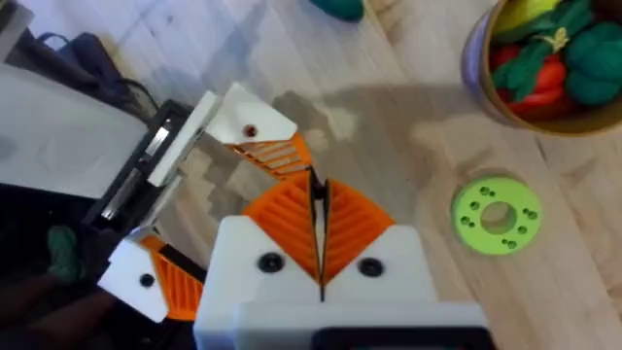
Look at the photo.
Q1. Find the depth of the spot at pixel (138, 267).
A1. 0.254 m.

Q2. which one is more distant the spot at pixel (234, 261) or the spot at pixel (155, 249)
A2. The spot at pixel (155, 249).

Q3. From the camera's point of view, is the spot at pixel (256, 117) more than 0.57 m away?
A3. Nope.

